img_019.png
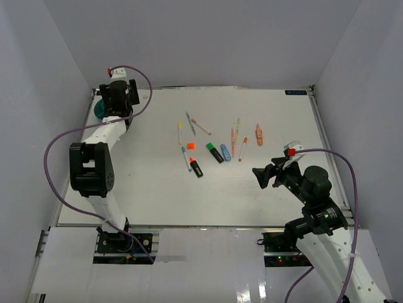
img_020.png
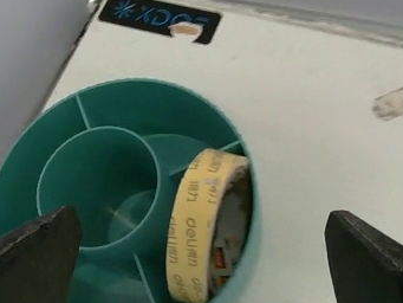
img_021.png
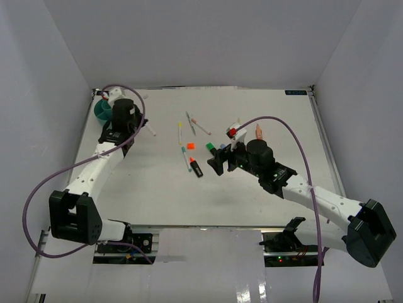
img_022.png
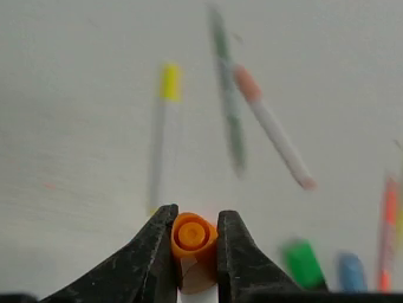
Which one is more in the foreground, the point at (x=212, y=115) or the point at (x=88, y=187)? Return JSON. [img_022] {"result": "point at (x=88, y=187)"}
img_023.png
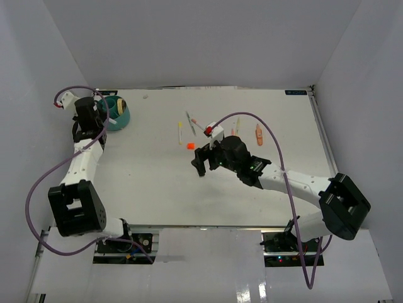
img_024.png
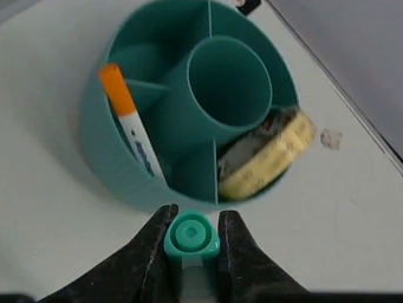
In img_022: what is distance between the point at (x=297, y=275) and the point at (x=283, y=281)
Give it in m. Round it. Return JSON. {"result_m": 0.31}
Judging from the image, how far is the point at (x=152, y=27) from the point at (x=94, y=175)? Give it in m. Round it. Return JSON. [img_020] {"result_m": 0.19}
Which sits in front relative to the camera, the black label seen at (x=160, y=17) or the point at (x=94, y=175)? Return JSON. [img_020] {"result": "point at (x=94, y=175)"}
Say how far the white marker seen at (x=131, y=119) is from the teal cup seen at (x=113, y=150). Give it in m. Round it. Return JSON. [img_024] {"result_m": 0.02}
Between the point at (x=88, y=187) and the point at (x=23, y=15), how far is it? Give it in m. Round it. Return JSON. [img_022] {"result_m": 0.13}
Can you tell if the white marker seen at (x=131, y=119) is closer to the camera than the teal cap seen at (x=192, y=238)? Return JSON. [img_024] {"result": false}
